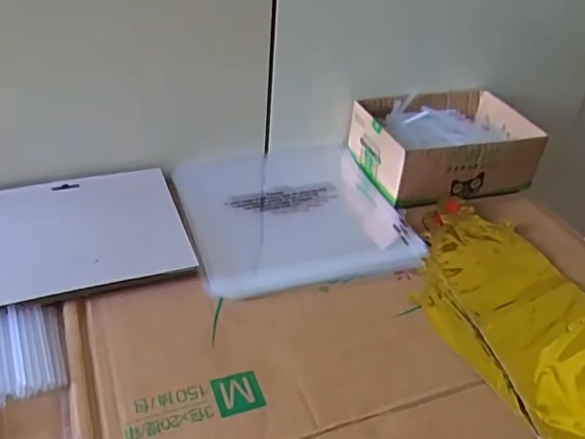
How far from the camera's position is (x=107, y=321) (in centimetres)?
45.7

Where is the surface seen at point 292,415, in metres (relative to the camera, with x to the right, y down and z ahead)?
(0.000, 0.138, 0.398)

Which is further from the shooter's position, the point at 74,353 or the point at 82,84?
the point at 82,84

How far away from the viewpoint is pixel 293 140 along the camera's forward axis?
0.741 meters

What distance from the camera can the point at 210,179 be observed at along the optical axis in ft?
2.097

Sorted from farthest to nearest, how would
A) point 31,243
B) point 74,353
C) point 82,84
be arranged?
1. point 82,84
2. point 31,243
3. point 74,353

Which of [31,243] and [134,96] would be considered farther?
[134,96]

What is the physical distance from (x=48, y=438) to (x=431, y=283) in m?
0.334

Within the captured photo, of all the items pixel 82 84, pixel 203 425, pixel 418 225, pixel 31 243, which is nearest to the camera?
pixel 203 425

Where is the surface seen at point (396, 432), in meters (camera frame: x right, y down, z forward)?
(0.072, 0.148, 0.392)

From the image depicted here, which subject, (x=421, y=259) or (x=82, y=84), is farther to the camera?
(x=82, y=84)

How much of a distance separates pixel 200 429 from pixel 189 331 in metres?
0.089

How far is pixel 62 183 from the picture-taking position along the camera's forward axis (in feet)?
1.935

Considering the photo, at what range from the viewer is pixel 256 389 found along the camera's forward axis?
1.353 feet

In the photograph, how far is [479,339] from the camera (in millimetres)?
470

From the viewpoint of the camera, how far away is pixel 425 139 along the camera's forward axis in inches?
24.14

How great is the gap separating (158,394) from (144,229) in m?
0.178

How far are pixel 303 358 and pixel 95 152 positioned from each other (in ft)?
1.485

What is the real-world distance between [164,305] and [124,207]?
0.130 m

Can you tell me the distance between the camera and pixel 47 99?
718 mm

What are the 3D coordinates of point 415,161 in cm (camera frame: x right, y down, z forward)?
(12.7, -6.0, 58.2)

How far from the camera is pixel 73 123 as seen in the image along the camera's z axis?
73.4 centimetres

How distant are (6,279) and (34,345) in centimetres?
7.2
